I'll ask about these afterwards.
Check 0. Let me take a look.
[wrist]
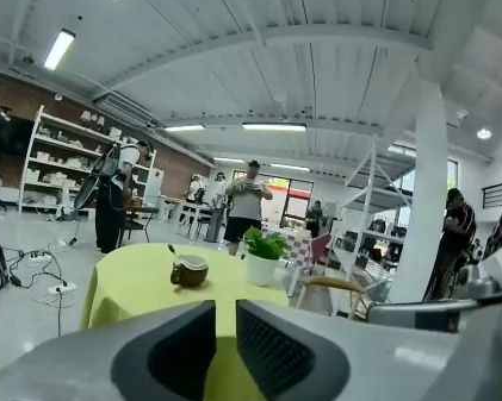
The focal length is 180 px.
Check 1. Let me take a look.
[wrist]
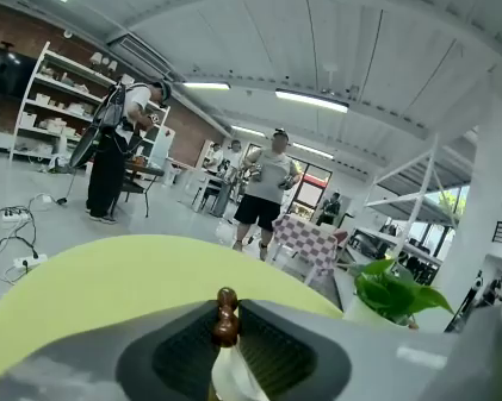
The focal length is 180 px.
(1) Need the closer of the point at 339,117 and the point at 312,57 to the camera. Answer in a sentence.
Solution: The point at 312,57 is closest.
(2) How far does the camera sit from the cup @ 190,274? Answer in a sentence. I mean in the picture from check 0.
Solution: It's 0.41 meters away.
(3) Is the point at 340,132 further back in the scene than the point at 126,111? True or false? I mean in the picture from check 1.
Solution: True.
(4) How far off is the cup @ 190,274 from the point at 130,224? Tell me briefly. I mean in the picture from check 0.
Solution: About 2.34 meters apart.
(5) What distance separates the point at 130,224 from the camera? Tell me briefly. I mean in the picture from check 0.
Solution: Depth: 2.17 meters.
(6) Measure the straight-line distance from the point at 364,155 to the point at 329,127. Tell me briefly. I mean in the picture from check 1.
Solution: Just about 1.09 meters.
